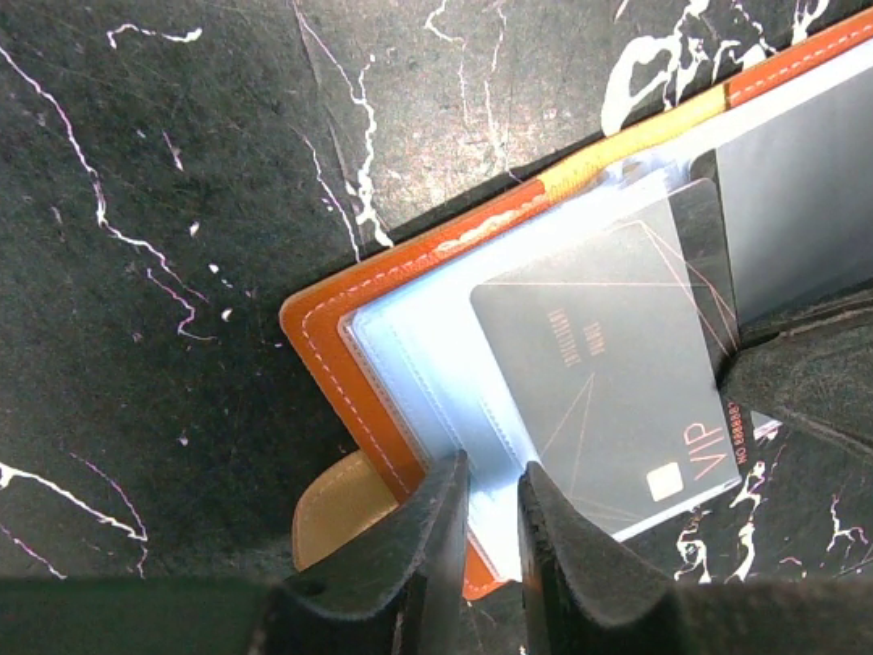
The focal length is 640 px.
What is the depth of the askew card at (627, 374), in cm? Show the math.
True size ≈ 5.6 cm
Opposite edges: (524, 422), (736, 325)
Size in the image = √((736 - 524)² + (422 - 325)²) = 233 px
Depth = focal length × true size / size in the image = 640 × 5.6 / 233 = 15.4 cm
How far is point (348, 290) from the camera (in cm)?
12.1
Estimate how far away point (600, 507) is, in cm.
16.8
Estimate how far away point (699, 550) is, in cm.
21.5
